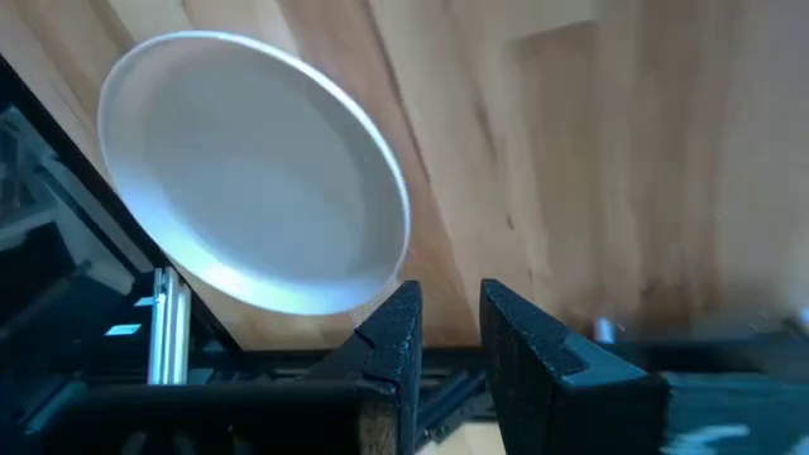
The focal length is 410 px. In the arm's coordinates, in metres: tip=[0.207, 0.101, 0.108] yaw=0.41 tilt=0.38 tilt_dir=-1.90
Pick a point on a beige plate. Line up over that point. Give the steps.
Beige plate: at (252, 190)
Spot straight below the gripper: (497, 126)
Gap right in the picture ≈ -0.149 m
Gap up in the picture ≈ -0.057 m
Picture right, in the arm's axes = (cos(yaw), sin(yaw)) = (cos(0.41), sin(0.41)) = (0.917, 0.399)
Picture up, in the arm's axes = (-sin(yaw), cos(yaw)) = (-0.399, 0.917)
Move = gap right * picture right + gap up * picture up = -0.149 * (0.917, 0.399) + (-0.057) * (-0.399, 0.917) = (-0.114, -0.112) m
Target = tip + move = (0.207, 0.101) + (-0.114, -0.112) = (0.093, -0.011) m
Length of the move = sqrt((-0.114)^2 + (-0.112)^2) = 0.160 m
Already lined up (within 0.02 m)? 0.160 >= 0.02, so no
